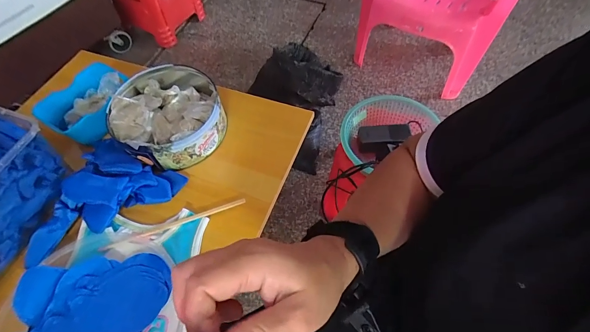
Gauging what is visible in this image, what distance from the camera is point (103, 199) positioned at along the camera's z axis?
460mm

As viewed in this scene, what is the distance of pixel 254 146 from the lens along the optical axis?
22.02 inches

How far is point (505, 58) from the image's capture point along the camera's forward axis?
1.25 meters

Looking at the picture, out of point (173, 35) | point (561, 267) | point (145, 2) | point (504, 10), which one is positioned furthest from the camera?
point (173, 35)

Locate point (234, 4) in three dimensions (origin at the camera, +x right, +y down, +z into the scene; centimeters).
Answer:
(-29.1, -77.4, 146.4)

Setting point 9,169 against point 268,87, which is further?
point 268,87

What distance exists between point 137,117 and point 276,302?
438mm

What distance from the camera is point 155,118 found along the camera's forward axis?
0.52 m

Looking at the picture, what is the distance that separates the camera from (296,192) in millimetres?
1018

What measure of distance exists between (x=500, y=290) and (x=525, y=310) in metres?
0.02

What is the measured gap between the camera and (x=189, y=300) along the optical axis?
187mm

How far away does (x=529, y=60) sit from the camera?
120.5 centimetres

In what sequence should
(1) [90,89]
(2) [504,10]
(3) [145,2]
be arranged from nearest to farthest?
(1) [90,89]
(2) [504,10]
(3) [145,2]

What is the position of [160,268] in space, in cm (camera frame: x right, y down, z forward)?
(-19.6, 14.9, 44.3)

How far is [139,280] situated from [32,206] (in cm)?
20.1

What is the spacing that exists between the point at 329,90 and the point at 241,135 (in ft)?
1.55

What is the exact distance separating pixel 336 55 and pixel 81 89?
40.25 inches

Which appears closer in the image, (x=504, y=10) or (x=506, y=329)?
(x=506, y=329)

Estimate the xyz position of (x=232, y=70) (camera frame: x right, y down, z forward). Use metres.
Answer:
(-0.267, -0.405, 1.292)

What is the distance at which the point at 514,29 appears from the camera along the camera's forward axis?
51.08 inches

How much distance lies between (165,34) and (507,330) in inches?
57.28

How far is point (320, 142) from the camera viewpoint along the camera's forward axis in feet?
3.53

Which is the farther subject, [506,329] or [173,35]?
[173,35]
